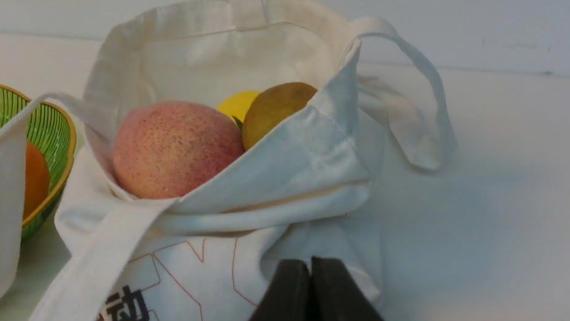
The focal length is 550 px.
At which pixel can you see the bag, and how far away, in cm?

[281, 183], 26.2 cm

